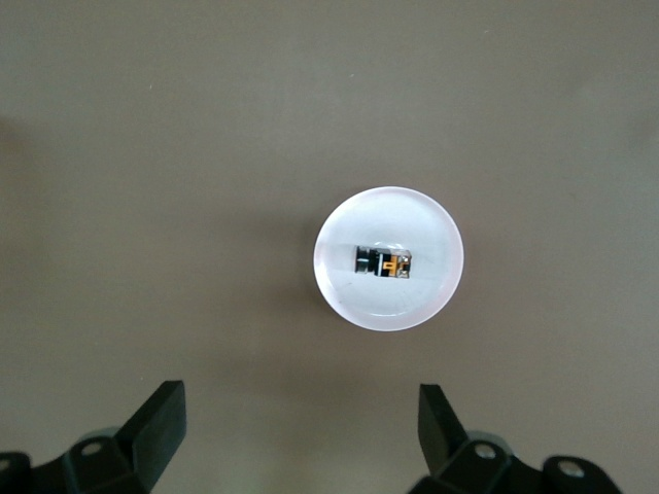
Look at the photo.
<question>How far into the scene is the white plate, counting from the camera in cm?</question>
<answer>49.5 cm</answer>
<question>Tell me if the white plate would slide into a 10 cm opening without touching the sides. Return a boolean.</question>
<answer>False</answer>
